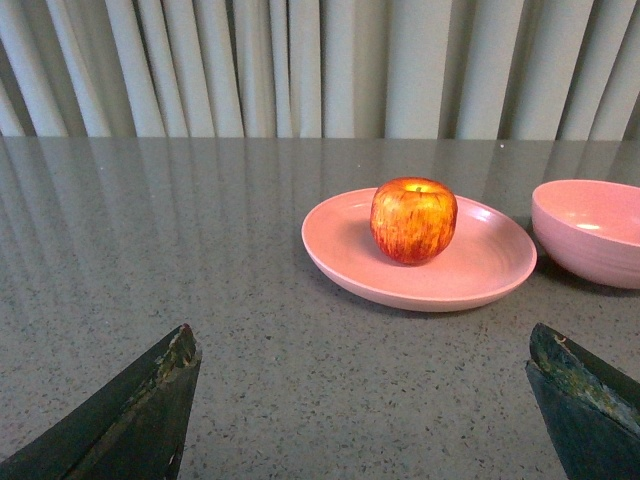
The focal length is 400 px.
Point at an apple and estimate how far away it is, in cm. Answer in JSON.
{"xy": [414, 209], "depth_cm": 30.2}
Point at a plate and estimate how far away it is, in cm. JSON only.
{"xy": [490, 257], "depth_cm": 34.8}
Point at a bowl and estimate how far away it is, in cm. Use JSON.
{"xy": [585, 220], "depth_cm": 37.6}
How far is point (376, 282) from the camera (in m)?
0.320
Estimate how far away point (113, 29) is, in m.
0.617
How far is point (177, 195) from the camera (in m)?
0.484
